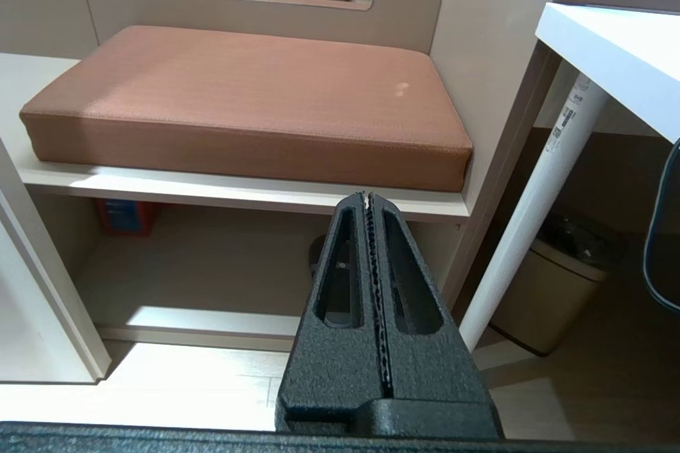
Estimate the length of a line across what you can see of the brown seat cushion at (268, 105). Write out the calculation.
True span ~ 65.9 cm
Edges: (43, 89), (460, 120)
Span in pixels = sqrt((460 - 43)**2 + (120 - 89)**2) = 418 px
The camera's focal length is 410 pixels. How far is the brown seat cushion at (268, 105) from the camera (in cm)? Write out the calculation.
Depth = focal length * true span / span in pixels = 410 * 65.9 / 418 = 64.6 cm
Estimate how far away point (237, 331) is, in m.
0.850
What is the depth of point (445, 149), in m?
0.614
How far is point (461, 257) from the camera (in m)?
0.678
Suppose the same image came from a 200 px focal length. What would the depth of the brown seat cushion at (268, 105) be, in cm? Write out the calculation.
Depth = focal length * true span / span in pixels = 200 * 65.9 / 418 = 31.5 cm
